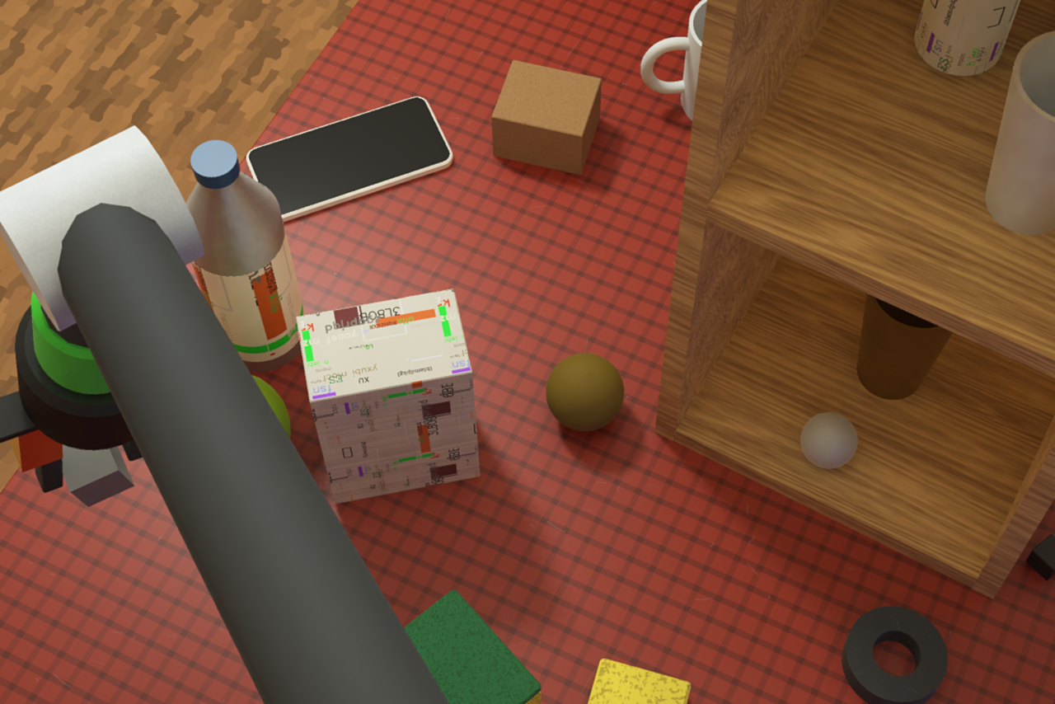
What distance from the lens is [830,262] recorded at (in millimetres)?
935

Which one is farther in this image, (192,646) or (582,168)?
(582,168)

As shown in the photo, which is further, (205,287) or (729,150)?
(205,287)

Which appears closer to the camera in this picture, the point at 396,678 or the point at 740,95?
the point at 396,678

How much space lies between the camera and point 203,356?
560 millimetres

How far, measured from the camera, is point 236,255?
1107mm

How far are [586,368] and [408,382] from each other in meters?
0.164

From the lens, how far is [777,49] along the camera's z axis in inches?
36.90

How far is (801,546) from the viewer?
3.808 ft

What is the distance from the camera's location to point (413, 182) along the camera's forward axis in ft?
4.352

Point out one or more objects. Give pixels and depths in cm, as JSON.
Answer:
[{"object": "phone", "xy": [351, 157], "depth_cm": 133.0}, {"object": "bottle", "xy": [245, 259], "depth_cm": 111.2}]

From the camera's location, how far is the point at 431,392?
1.073 meters

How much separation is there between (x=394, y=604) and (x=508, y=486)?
11.9 centimetres

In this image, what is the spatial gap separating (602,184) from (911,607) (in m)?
0.416

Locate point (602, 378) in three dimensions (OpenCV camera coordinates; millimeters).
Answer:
(53, 19, 1169)

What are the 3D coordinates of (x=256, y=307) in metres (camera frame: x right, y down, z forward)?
(-0.191, -0.032, 1.163)

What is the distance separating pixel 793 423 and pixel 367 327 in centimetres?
32.5

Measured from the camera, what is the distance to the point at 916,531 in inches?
45.22
